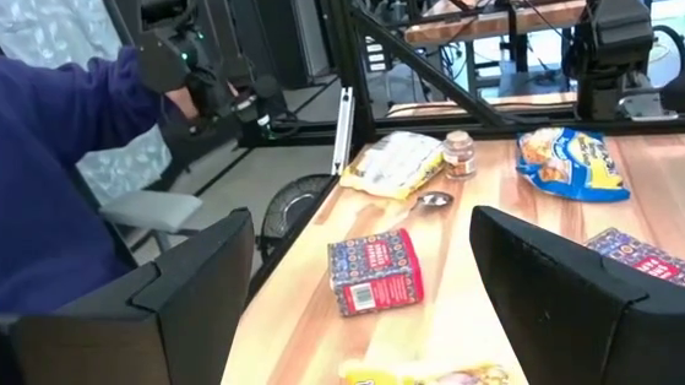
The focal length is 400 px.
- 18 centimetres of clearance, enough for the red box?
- Yes.
